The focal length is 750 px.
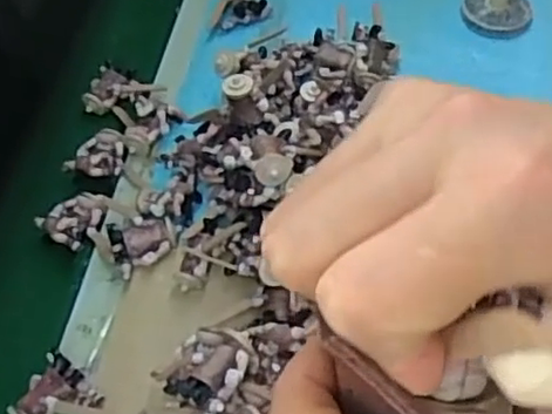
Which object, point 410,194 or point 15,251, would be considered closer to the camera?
point 410,194

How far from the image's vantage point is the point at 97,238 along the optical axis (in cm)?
68.5

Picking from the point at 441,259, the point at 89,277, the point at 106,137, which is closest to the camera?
the point at 441,259

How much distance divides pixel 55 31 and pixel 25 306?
70.5 centimetres

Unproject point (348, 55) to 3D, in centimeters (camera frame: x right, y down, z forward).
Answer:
(7.3, -15.3, 74.4)

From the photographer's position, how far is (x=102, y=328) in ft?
2.095

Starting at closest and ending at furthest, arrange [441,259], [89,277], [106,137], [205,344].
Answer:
[441,259]
[205,344]
[89,277]
[106,137]

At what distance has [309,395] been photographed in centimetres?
17.4

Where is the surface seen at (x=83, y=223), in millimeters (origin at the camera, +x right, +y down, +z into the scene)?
(-171, 14, 687)

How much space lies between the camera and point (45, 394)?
581 millimetres

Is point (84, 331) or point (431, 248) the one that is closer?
point (431, 248)

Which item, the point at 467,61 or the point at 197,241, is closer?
the point at 197,241

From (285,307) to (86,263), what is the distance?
192mm

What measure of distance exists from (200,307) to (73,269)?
0.125 m

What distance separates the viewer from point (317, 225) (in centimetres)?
15.4

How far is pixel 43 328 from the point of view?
0.642 meters

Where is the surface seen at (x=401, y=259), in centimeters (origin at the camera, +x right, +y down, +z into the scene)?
(2.4, 1.0, 14.0)

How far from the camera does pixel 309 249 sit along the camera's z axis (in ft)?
0.501

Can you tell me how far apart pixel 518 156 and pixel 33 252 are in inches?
24.05

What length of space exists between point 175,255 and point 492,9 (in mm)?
454

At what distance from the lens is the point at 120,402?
59.3 cm

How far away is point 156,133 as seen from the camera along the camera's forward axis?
73.5 cm

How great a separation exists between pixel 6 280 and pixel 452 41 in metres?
0.517
